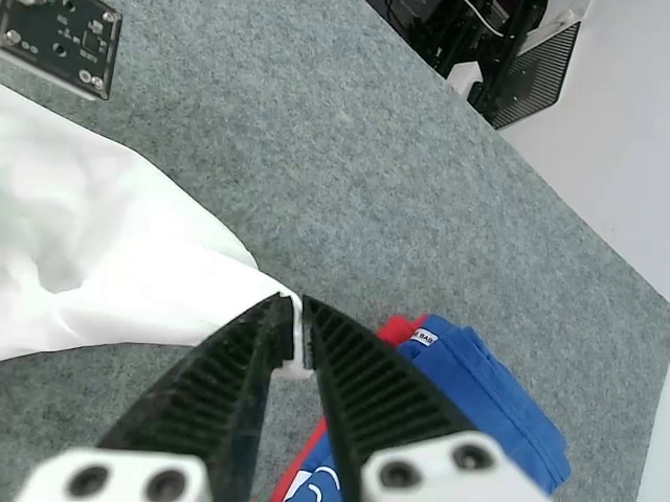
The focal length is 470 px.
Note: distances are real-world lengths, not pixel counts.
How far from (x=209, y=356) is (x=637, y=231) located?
826 millimetres

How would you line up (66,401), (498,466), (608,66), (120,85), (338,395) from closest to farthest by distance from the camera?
(498,466) < (338,395) < (66,401) < (120,85) < (608,66)

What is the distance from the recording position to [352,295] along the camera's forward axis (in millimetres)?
379

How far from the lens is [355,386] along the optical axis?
10.0 cm

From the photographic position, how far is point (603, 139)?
0.96m

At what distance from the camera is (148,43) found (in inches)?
13.26

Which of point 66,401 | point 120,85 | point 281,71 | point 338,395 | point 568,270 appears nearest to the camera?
point 338,395

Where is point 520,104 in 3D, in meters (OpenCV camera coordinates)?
(0.534, -0.391, 1.330)

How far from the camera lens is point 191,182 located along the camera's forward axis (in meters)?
0.33

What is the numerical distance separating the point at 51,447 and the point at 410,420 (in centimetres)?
26.7

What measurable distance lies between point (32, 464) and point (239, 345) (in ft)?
0.77

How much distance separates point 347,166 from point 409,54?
14.0 centimetres

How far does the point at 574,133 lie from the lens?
1.05 m

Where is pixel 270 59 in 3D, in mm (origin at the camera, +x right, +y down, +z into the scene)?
(-47, -148, 380)

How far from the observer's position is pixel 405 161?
0.43 meters

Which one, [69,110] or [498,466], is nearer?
[498,466]

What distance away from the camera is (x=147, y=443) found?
0.268ft

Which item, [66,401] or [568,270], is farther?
[568,270]

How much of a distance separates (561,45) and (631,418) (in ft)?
3.77

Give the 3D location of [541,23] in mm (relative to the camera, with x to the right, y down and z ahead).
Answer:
(674, -700, 1512)

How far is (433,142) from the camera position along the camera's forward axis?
0.45 meters

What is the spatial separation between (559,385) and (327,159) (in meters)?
0.33

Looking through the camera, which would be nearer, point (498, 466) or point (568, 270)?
point (498, 466)
